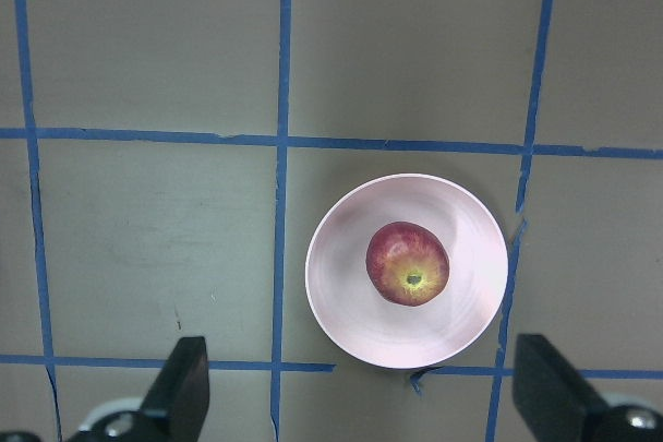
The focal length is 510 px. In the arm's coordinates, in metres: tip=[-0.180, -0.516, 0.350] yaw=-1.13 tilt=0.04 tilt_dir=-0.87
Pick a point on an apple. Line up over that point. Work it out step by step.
Apple: pixel (407, 263)
Where the gripper would land: (329, 194)
Gap right in the picture: about 0.064 m
Gap up in the picture: about -0.050 m
Picture right, in the arm's axes = (cos(yaw), sin(yaw)) = (cos(-1.13), sin(-1.13)) = (0.427, -0.904)
Picture up, in the arm's axes = (-sin(yaw), cos(yaw)) = (0.904, 0.427)
Move = gap right * picture right + gap up * picture up = 0.064 * (0.427, -0.904) + (-0.050) * (0.904, 0.427) = (-0.018, -0.079) m
New position = tip + move = (-0.180, -0.516) + (-0.018, -0.079) = (-0.198, -0.595) m
Distance to move = sqrt((-0.018)^2 + (-0.079)^2) = 0.081 m
Lined up before moving (within 0.02 m)? 0.081 >= 0.02, so no
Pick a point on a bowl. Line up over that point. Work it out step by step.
Bowl: pixel (385, 334)
Where the gripper would land: (329, 194)
Gap right in the picture: about 0.055 m
Gap up in the picture: about -0.143 m
Picture right, in the arm's axes = (cos(yaw), sin(yaw)) = (cos(-1.13), sin(-1.13)) = (0.427, -0.904)
Picture up, in the arm's axes = (-sin(yaw), cos(yaw)) = (0.904, 0.427)
Move = gap right * picture right + gap up * picture up = 0.055 * (0.427, -0.904) + (-0.143) * (0.904, 0.427) = (-0.106, -0.111) m
New position = tip + move = (-0.180, -0.516) + (-0.106, -0.111) = (-0.286, -0.627) m
Distance to move = sqrt((-0.106)^2 + (-0.111)^2) = 0.153 m
Lined up before moving (within 0.02 m)? 0.153 >= 0.02, so no
